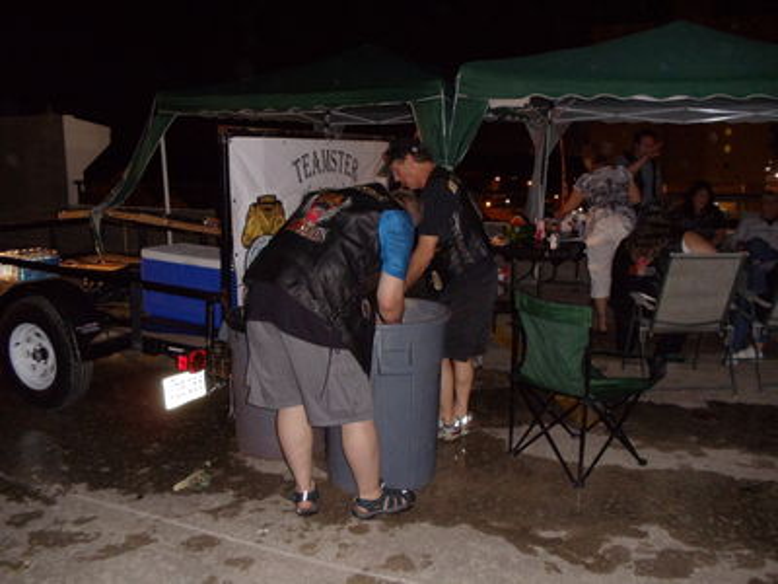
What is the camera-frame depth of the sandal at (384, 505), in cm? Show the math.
Opposite edges: (352, 508), (415, 494)
Physical size across the view ≈ 28.9 cm
Size in the image = sqrt((415 - 352)^2 + (508 - 494)^2) = 65 px
Focal length ≈ 990 px
Distance = focal length * physical size / size in the image = 990 * 28.9 / 65 = 440.2 cm
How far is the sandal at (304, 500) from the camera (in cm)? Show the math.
Opposite edges: (305, 490), (305, 517)
Physical size across the view ≈ 11.8 cm
Size in the image = 517 - 490 = 27 px
Distance = focal length * physical size / size in the image = 990 * 11.8 / 27 = 432.7 cm
